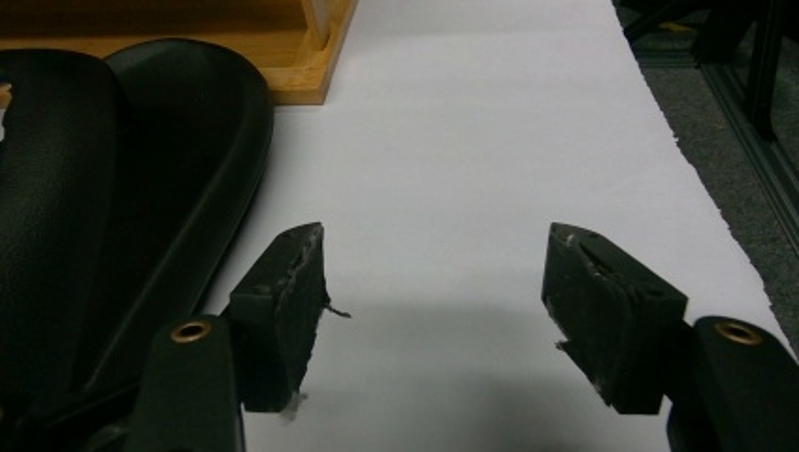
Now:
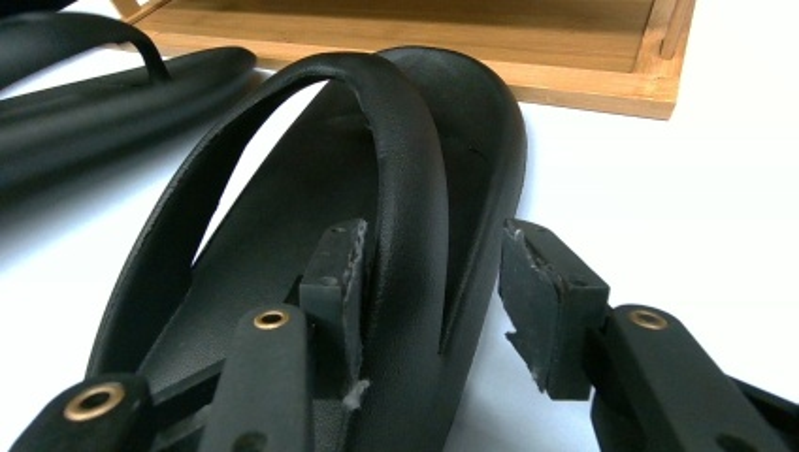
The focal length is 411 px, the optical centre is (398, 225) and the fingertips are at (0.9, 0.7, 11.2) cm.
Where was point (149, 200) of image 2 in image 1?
out of view
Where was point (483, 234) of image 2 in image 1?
[76, 265]
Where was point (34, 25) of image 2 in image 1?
out of view
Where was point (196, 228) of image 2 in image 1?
out of view
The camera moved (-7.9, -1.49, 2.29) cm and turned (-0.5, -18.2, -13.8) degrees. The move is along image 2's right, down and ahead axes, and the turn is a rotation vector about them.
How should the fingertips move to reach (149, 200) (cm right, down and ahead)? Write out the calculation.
Match in image 1: out of view, so can't triangulate
Depth ≈ 22.1 cm
Right of the camera = (x − centre x) × depth ÷ focal length = (149 − 398) × 22.1 ÷ 411 = -13.4 cm
Down from the camera = (y − centre y) × depth ÷ focal length = (200 − 225) × 22.1 ÷ 411 = -1.3 cm
Offset = (right, down, depth) − fingertips = (-13.4, -1.3, 22.1) − (0.9, 0.7, 11.2) = (-14.3, -2.0, 10.9) cm
If I closed now, would that point be between the fingertips? no
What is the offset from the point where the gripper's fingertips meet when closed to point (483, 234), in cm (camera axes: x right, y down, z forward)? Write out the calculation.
Match in image 1: (76, 265)
Lens distortion: small
Corrected for the turn = (76, 265) rotated by (0.5, 18.2, 13.8) degrees = (249, 204)
Shift in x = 249 − 483 = -234 px
Pixels from centre = 249 − 398 = -149 px
Depth = (focal length × move right − pixels from centre × move ahead) ÷ shift = (411 × (-7.9) − (-149) × 2.29) ÷ (-234) = (-3246.9 − (-341.21)) ÷ (-234) = -2905.69 ÷ (-234) = 12.4 cm
Right of the camera = (x − centre x) × depth ÷ focal length = (483 − 398) × 12.4 ÷ 411 = 2.6 cm
Down from the camera = (y − centre y) × depth ÷ focal length = (234 − 225) × 12.4 ÷ 411 = 0.3 cm
Offset = (right, down, depth) − fingertips = (2.6, 0.3, 12.4) − (0.9, 0.7, 11.2) = (1.7, -0.4, 1.2) cm
If I closed now, would that point be between the fingertips? maybe
